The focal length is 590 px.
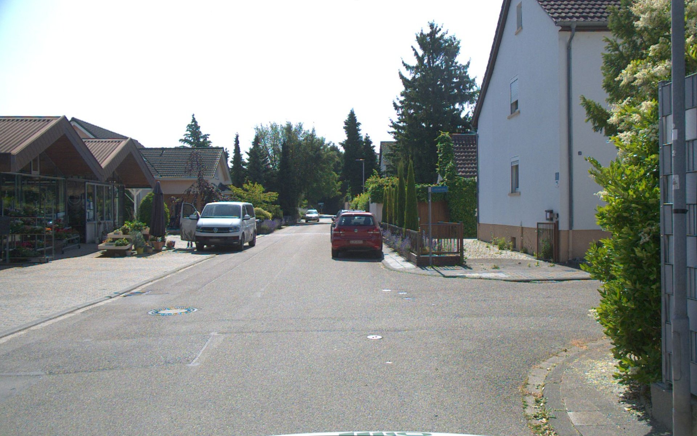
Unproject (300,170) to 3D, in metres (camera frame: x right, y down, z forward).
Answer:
(-6.33, -4.84, 68.36)

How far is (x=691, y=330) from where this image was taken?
374 centimetres

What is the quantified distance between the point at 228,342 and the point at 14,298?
23.0 ft

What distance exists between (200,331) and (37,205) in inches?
619

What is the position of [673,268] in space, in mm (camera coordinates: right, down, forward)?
(2218, 355, 4065)

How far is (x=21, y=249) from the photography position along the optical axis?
769 inches

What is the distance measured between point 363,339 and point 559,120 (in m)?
11.9

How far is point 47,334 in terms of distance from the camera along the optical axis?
26.3 ft

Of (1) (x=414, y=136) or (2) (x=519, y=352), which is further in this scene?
(1) (x=414, y=136)

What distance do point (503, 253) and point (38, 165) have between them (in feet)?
55.9

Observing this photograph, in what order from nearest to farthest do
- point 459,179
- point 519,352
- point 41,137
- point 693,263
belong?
point 693,263 → point 519,352 → point 41,137 → point 459,179

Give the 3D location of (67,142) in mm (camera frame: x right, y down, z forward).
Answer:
(-10536, -2504, 21529)

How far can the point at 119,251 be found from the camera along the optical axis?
21743mm

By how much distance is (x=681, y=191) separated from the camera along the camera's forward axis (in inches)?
151

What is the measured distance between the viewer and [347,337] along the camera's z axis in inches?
287

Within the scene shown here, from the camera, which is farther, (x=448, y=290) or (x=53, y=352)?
(x=448, y=290)

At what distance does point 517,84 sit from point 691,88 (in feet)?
56.9

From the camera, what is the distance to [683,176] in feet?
12.5

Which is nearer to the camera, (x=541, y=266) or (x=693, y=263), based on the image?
(x=693, y=263)

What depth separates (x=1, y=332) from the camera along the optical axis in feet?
26.2

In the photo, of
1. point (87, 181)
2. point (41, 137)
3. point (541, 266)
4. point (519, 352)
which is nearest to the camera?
point (519, 352)

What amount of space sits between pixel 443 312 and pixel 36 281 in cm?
1073

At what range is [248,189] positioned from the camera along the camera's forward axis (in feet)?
167
